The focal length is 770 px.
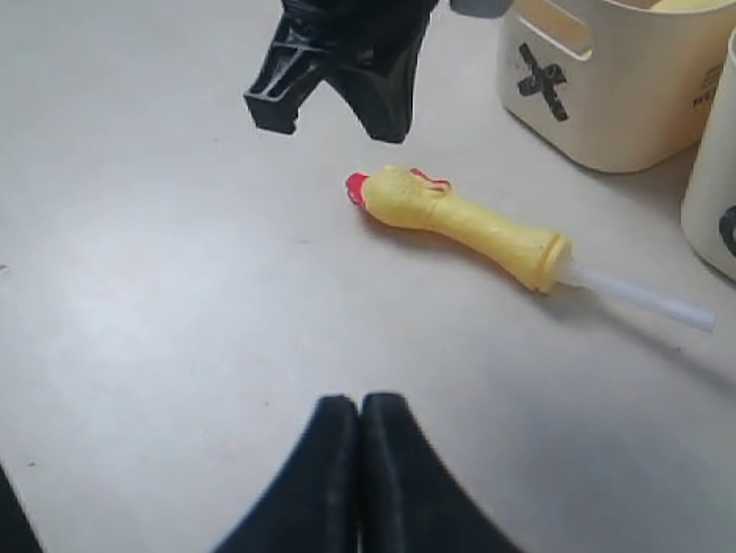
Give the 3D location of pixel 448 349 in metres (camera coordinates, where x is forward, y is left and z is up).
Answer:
(0.483, -0.050, -0.045)

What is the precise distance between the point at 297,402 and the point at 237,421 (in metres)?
0.036

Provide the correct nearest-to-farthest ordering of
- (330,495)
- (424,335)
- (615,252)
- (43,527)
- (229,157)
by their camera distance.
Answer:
(330,495) < (43,527) < (424,335) < (615,252) < (229,157)

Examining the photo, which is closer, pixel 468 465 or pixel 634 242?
pixel 468 465

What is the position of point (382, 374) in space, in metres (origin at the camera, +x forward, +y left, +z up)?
(0.473, -0.009, -0.060)

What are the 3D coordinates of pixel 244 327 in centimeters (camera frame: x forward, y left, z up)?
(50.0, 8.0, -3.3)

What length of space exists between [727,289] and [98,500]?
1.324ft

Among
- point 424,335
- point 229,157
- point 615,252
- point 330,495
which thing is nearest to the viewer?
point 330,495

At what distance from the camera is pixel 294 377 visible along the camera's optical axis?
1.553 ft

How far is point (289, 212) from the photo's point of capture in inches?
22.23

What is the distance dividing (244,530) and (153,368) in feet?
1.377

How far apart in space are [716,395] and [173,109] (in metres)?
0.464

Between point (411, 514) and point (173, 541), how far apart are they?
1.194ft

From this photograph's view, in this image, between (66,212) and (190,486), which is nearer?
(190,486)

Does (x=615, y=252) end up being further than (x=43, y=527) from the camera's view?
Yes

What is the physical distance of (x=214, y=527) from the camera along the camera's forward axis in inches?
16.37

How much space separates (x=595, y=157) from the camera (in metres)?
0.570

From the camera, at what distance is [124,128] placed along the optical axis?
634 mm

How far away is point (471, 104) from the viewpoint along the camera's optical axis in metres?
0.640

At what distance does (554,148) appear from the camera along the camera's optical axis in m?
0.600

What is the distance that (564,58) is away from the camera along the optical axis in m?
0.530

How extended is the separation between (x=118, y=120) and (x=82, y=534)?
354 mm

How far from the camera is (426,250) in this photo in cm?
53.7
